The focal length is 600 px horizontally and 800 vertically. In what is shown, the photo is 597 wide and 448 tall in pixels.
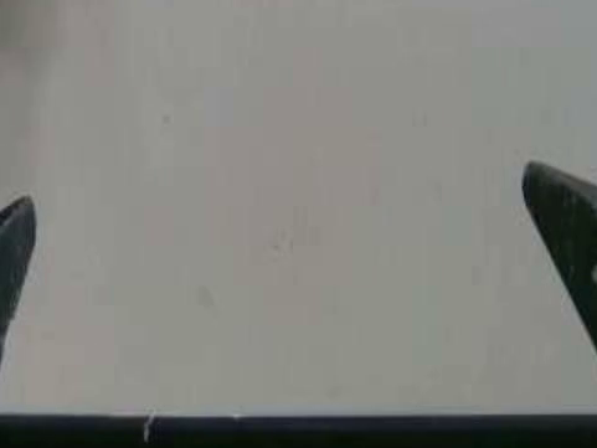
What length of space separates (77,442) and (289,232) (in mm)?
260

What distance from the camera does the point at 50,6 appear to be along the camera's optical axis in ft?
1.404

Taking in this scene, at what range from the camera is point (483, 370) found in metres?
0.617

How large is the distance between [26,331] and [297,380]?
0.834 ft

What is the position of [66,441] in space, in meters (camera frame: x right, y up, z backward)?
(-0.226, -0.157, -0.578)

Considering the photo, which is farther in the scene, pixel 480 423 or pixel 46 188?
pixel 480 423

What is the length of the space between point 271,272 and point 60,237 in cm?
18.5

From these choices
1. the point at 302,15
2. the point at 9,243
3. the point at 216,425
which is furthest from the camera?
the point at 216,425

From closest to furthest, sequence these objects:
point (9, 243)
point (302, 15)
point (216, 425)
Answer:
1. point (9, 243)
2. point (302, 15)
3. point (216, 425)

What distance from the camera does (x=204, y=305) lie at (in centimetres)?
55.0

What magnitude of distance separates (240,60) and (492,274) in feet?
0.907

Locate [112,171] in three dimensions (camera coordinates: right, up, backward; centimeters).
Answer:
(-15.6, 3.2, -48.8)

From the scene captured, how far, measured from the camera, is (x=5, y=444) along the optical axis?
56.9cm

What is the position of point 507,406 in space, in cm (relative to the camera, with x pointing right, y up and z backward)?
(20.1, -13.3, -63.7)

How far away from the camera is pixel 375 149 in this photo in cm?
51.1

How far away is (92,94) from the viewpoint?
1.509 ft

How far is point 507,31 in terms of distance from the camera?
0.486 m

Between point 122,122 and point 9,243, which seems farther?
point 122,122

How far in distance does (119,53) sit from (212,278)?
173 millimetres

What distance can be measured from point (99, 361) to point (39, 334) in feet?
0.193

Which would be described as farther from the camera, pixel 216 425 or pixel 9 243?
pixel 216 425

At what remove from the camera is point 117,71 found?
455 mm

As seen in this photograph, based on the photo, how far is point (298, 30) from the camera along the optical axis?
0.462m
